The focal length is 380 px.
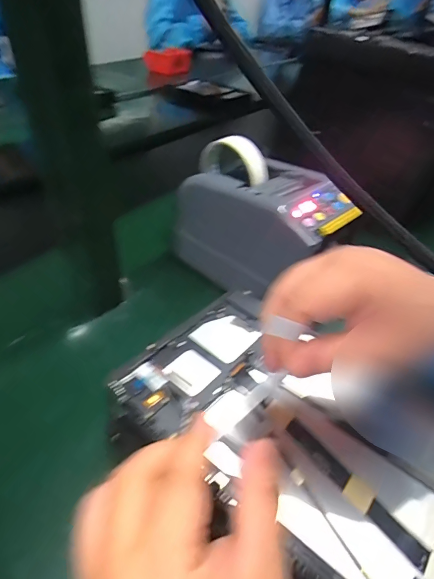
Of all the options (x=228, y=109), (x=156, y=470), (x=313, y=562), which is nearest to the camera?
(x=156, y=470)

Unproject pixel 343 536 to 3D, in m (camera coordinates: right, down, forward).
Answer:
(0.066, 0.129, 0.197)

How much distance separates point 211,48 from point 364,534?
2183 millimetres

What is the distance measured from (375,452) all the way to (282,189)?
0.876 ft

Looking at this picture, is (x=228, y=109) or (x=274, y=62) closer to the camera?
(x=228, y=109)

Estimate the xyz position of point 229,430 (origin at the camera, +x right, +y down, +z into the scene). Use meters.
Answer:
(0.008, 0.089, 0.237)

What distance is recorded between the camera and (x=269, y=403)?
25.4cm

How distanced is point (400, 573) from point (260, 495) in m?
0.093

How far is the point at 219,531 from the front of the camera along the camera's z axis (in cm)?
16.5

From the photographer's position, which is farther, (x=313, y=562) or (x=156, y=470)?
(x=313, y=562)

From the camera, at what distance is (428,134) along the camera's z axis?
1.900 feet

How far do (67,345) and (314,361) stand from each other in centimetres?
27.9

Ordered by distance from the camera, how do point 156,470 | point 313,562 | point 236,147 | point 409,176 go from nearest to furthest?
point 156,470 < point 313,562 < point 236,147 < point 409,176

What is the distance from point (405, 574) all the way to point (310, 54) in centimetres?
64.3

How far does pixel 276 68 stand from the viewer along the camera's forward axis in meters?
2.250

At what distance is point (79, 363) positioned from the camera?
1.251ft

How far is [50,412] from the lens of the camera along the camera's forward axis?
1.185 ft

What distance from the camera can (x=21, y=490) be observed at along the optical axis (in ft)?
1.059

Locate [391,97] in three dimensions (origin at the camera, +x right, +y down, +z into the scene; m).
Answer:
(0.252, -0.277, 0.543)

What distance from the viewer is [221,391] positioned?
0.257m

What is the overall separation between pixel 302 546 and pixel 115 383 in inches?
5.64

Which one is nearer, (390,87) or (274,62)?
(390,87)

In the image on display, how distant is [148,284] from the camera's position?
1.481ft
